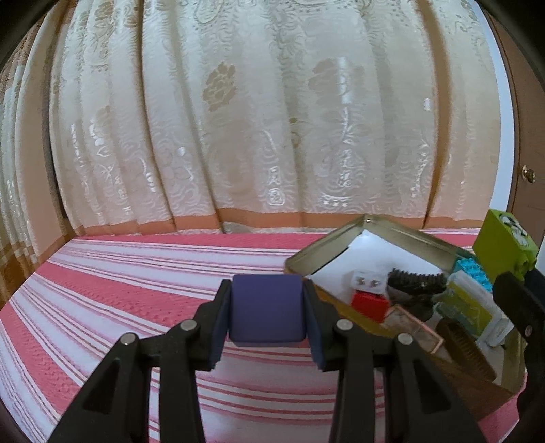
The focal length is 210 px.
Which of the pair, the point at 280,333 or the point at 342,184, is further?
the point at 342,184

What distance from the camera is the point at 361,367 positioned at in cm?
5.4

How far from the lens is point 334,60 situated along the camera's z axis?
0.741 feet

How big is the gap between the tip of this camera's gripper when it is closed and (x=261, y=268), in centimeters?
16.1

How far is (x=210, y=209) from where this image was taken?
1.200 ft

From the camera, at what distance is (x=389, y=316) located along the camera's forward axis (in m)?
0.164

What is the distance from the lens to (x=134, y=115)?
0.268 m

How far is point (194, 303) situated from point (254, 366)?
0.364 feet

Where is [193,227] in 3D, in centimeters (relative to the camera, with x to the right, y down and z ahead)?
(-14.0, -1.0, 38.5)

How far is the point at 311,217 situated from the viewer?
14.68 inches

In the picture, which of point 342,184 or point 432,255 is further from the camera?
point 342,184

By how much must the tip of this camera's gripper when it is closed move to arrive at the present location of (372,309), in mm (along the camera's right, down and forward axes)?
(87, 28, 14)

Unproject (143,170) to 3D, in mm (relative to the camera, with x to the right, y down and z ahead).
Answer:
(-228, -115, 325)

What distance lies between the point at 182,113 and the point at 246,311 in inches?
12.48

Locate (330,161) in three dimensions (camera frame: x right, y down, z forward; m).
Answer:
(0.106, -0.117, 0.316)

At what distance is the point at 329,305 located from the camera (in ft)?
0.302

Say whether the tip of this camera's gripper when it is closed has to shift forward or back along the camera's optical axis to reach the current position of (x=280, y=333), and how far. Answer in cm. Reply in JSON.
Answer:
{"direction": "back", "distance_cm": 3.6}

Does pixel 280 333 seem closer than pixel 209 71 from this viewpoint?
Yes

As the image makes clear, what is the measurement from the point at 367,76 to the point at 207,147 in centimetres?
30.5

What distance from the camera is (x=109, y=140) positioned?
1.015 feet

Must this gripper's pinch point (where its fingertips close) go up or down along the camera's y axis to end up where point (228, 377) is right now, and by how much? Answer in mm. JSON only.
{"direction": "down", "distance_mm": 91}

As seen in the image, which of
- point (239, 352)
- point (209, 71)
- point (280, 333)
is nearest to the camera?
point (280, 333)

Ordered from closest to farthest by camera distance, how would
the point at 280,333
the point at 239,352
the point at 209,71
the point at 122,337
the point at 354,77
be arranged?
1. the point at 122,337
2. the point at 280,333
3. the point at 239,352
4. the point at 354,77
5. the point at 209,71

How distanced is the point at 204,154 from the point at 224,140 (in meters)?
0.053

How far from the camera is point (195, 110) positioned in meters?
0.317

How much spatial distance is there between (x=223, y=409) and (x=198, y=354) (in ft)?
0.357

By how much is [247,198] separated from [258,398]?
30.7 cm
